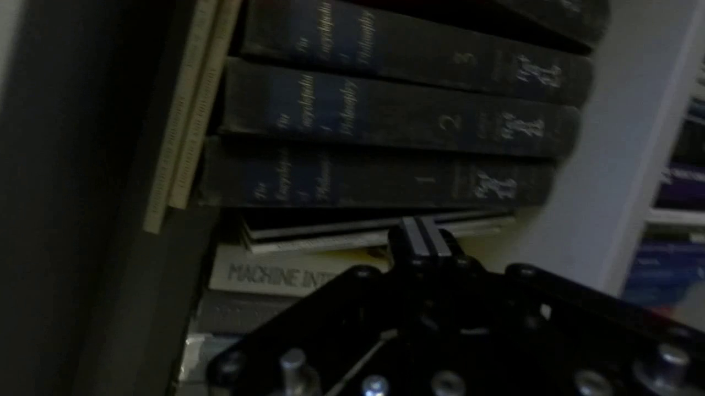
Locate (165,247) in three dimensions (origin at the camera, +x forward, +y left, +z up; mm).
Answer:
(446, 215, -60)

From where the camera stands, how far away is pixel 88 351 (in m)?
0.44

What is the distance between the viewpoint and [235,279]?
32.1cm

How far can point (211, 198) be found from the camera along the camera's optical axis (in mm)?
230

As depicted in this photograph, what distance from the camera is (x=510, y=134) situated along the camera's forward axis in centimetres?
29.6

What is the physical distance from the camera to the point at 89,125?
9.65 inches

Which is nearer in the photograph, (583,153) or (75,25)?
(75,25)

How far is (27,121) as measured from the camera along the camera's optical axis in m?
0.16

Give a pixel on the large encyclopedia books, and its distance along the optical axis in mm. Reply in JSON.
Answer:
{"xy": [385, 112], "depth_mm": 258}

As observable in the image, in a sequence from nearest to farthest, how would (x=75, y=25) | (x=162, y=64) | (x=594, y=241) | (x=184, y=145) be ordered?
(x=75, y=25) < (x=184, y=145) < (x=594, y=241) < (x=162, y=64)

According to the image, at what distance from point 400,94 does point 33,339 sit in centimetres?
30.3

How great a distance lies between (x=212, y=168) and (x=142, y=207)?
0.844 feet

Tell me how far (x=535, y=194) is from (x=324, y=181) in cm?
18.8

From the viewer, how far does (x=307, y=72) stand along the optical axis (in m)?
0.24

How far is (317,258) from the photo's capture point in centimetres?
34.5

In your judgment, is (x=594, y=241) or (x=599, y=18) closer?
(x=594, y=241)

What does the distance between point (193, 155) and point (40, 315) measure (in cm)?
16.1

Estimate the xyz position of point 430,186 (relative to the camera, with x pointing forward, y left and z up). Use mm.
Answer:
(287, -64, 8)
